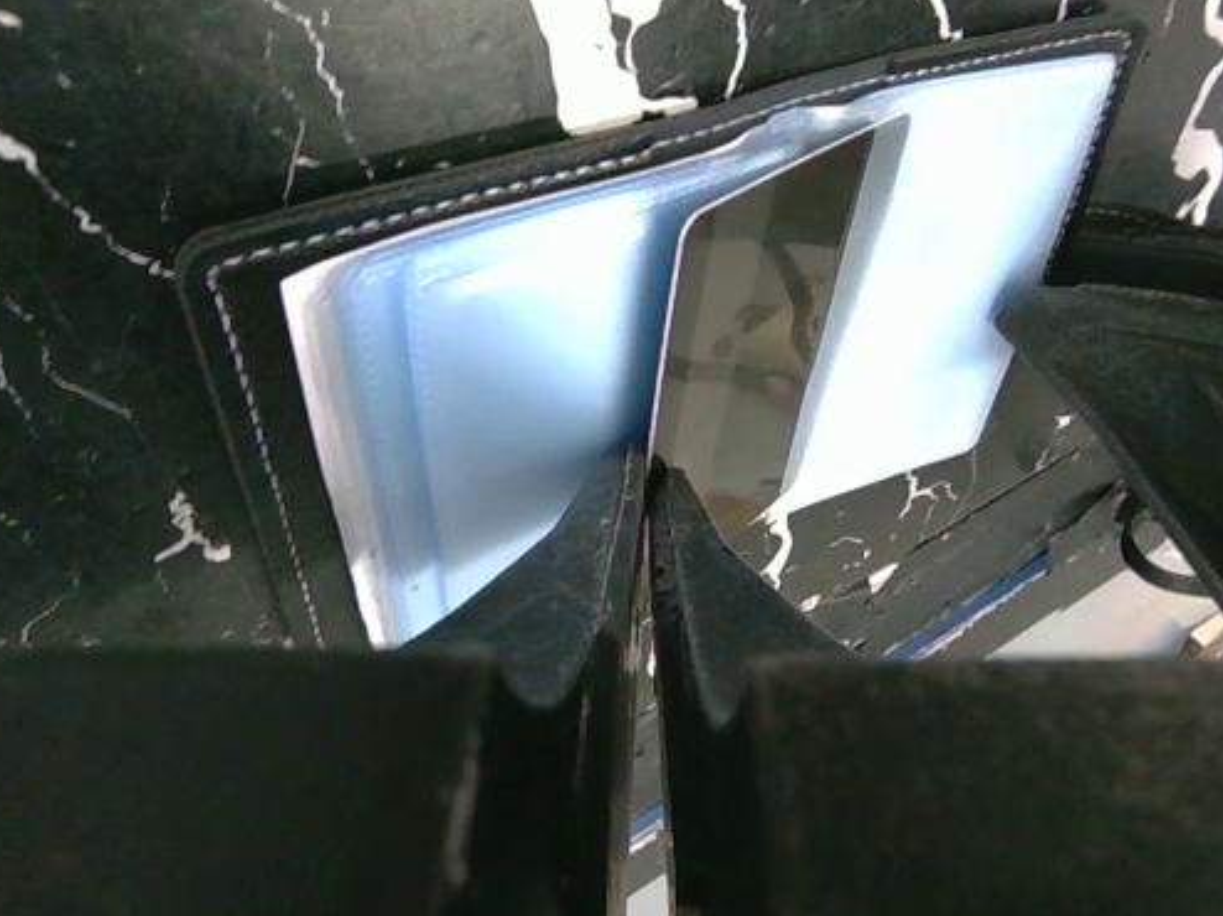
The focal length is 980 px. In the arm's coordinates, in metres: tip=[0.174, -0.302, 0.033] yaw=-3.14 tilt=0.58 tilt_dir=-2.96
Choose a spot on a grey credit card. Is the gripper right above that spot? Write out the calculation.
Grey credit card: at (761, 251)
Going straight down, the gripper lands at: (620, 441)
Gap right in the image ~ 0.026 m
Gap up in the image ~ 0.026 m
Image right, in the arm's axes = (cos(yaw), sin(yaw)) = (cos(-3.14), sin(-3.14)) = (-1.000, -0.002)
Image up, in the arm's axes = (-sin(yaw), cos(yaw)) = (0.002, -1.000)
Move = gap right * image right + gap up * image up = 0.026 * (-1.000, -0.002) + 0.026 * (0.002, -1.000) = (-0.026, -0.026) m
New position = tip + move = (0.174, -0.302) + (-0.026, -0.026) = (0.148, -0.328) m
Length of the move = sqrt((-0.026)**2 + (-0.026)**2) = 0.037 m
Lined up (within 0.02 m)? 0.037 >= 0.02, so no
